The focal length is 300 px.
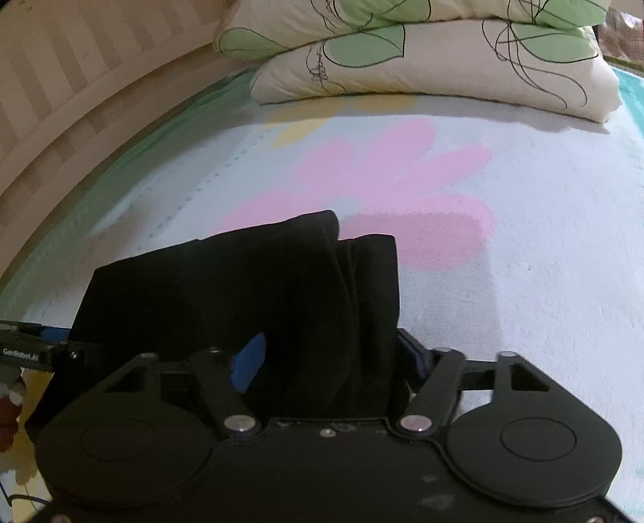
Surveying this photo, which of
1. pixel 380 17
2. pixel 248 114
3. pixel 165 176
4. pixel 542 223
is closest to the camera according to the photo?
pixel 542 223

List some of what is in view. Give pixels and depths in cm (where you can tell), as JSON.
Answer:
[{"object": "wooden slatted headboard", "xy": [73, 65]}, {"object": "pants", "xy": [258, 289]}, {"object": "bed sheet", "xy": [523, 241], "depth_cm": 17.2}]

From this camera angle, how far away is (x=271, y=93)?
0.47 meters

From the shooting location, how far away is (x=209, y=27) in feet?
2.31

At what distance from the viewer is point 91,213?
0.52 m

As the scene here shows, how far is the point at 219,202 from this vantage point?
32.5 cm

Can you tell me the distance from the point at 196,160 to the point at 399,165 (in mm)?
357

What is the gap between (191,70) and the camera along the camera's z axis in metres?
0.73

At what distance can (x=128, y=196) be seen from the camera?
480 mm

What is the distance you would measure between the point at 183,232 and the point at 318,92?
31.2 cm

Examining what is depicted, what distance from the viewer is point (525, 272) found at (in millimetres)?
158

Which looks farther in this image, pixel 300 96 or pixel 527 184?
pixel 300 96

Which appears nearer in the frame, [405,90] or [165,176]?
[405,90]

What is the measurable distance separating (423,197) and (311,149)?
0.17m

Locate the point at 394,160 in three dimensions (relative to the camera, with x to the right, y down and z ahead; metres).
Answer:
(0.063, -0.105, 0.272)

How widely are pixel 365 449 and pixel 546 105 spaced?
387 mm

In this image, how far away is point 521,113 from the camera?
27.1 cm

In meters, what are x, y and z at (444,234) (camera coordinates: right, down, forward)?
(0.080, -0.025, 0.198)
